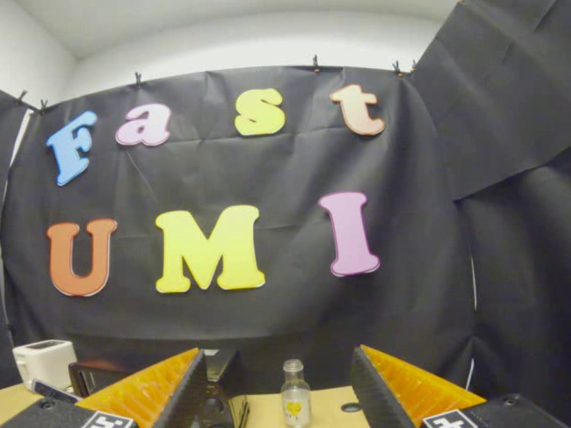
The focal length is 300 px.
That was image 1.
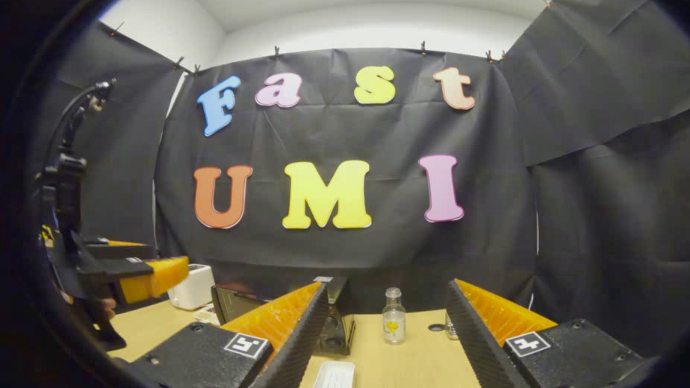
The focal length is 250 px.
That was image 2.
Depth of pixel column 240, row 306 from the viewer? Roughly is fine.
~51 centimetres

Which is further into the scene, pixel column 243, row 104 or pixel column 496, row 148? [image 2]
pixel column 243, row 104

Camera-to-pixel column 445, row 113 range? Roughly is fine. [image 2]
~94 centimetres

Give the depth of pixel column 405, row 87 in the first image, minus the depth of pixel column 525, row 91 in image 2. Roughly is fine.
34 centimetres

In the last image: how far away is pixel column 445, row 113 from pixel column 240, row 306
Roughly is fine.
~111 centimetres

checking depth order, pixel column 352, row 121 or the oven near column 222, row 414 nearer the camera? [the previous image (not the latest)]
the oven near column 222, row 414

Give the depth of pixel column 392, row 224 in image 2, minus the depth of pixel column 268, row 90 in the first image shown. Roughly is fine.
-22 centimetres

